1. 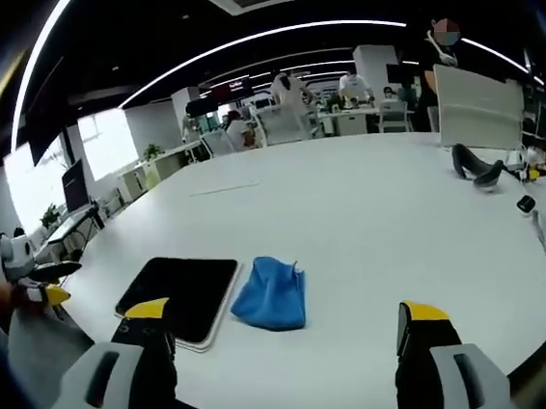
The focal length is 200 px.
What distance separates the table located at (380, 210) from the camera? around 14.3 inches
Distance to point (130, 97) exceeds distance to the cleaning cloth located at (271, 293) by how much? around 143.7 inches
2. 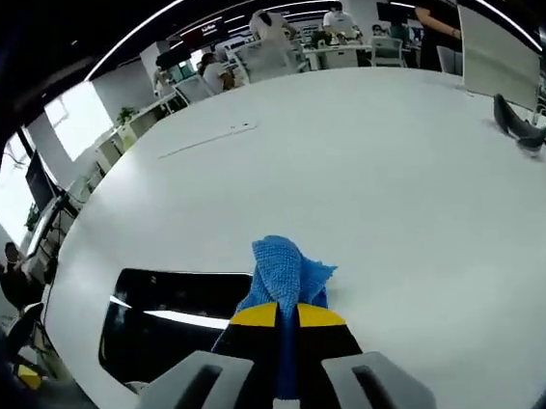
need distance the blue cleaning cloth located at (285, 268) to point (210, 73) around 87.0 inches
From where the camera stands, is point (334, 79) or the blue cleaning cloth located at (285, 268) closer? the blue cleaning cloth located at (285, 268)
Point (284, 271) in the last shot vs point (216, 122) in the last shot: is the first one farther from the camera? no
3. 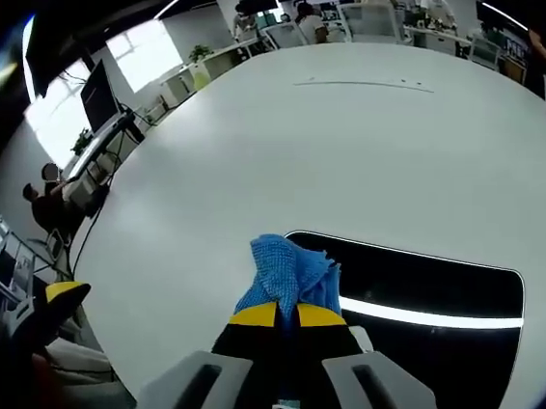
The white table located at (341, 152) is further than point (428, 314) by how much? around 4.9 inches
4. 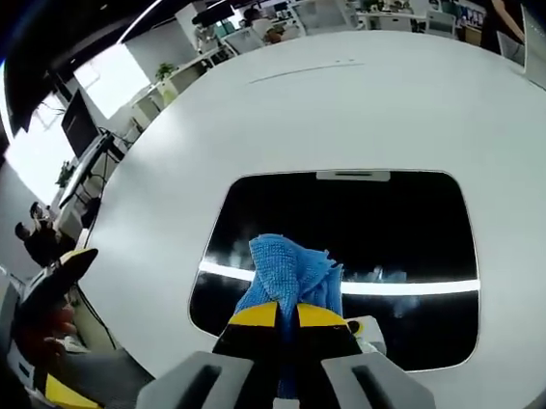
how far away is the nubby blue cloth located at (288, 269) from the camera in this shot around 4.3 inches
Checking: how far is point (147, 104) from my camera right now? around 135.9 inches
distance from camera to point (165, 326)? around 6.0 inches
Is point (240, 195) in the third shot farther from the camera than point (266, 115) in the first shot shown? no
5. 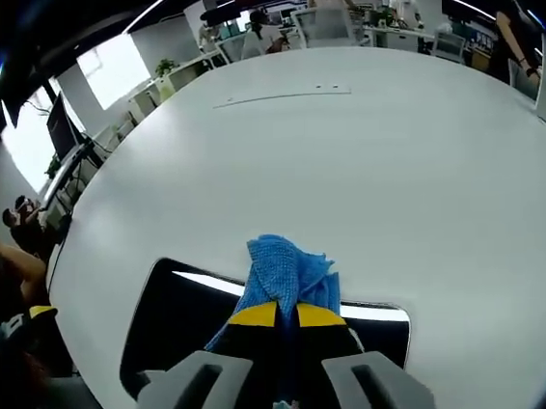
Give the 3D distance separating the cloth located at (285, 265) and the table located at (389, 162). around 6.4 inches
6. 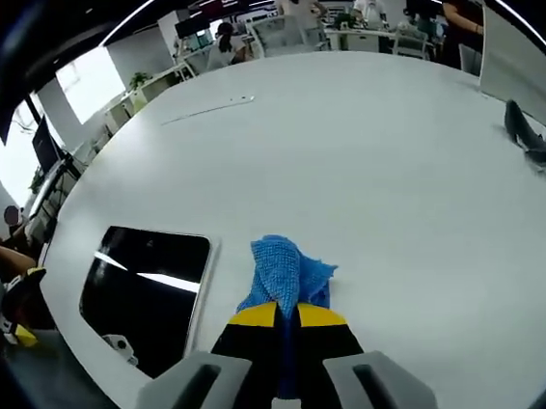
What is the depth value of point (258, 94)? around 17.3 inches
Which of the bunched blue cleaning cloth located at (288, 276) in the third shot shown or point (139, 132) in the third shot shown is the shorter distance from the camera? the bunched blue cleaning cloth located at (288, 276) in the third shot shown
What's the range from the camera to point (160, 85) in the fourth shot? around 116.3 inches
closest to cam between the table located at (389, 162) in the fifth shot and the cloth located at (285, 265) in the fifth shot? the cloth
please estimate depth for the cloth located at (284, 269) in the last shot around 4.3 inches
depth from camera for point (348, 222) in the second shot around 7.7 inches
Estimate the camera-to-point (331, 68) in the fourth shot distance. around 14.3 inches
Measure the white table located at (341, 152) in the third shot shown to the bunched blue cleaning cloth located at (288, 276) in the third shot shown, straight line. around 6.3 inches
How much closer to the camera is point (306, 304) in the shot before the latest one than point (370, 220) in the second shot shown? 3.5 inches
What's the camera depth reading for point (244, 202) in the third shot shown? around 8.3 inches
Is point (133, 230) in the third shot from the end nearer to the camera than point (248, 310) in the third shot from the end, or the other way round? point (248, 310) in the third shot from the end
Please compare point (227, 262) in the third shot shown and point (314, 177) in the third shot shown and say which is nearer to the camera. point (227, 262) in the third shot shown
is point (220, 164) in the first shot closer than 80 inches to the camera yes
